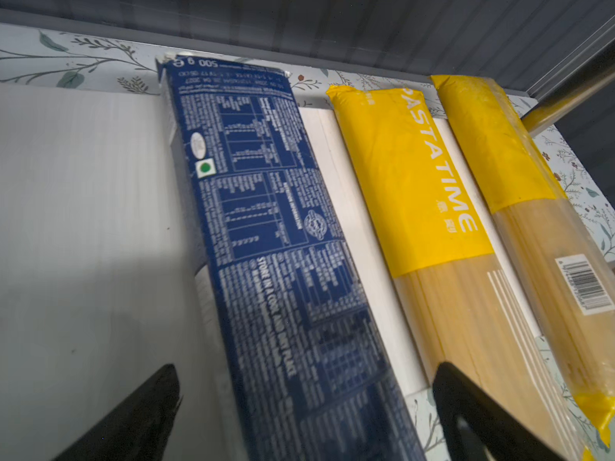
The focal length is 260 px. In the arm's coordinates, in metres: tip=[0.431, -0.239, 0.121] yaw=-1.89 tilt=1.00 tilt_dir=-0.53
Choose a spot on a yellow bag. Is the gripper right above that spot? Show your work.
Yellow bag: at (614, 372)
Going straight down, the gripper lands at: (300, 375)
Gap right in the picture ≈ 0.210 m
Gap up in the picture ≈ 0.001 m
Picture right, in the arm's axes = (cos(yaw), sin(yaw)) = (cos(-1.89), sin(-1.89)) = (-0.314, -0.949)
Picture up, in the arm's axes = (-sin(yaw), cos(yaw)) = (0.949, -0.314)
Move = gap right × picture right + gap up × picture up = 0.210 × (-0.314, -0.949) + 0.001 × (0.949, -0.314) = (-0.065, -0.200) m
Target = tip + move = (0.431, -0.239) + (-0.065, -0.200) = (0.366, -0.439) m
Distance to move = √((-0.065)² + (-0.200)²) = 0.210 m
Lined up (within 0.02 m)? 0.210 ≥ 0.02, so no
